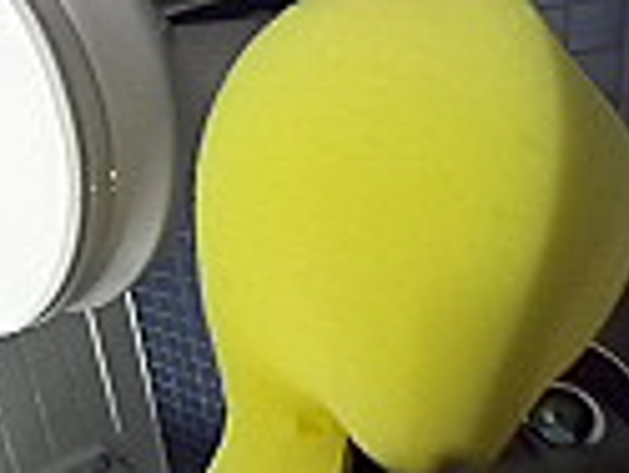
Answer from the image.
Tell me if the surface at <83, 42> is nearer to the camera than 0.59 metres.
Yes.
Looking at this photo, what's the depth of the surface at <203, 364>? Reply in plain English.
0.982 metres or so.
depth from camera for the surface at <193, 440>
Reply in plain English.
Depth: 1.087 metres.
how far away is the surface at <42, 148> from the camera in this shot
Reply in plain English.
Somewhere near 0.301 metres.
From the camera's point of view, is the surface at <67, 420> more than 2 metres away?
No.
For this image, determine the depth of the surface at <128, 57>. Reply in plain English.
0.300 metres from the camera.
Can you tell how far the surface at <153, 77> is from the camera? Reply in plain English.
Looks like 0.310 metres.
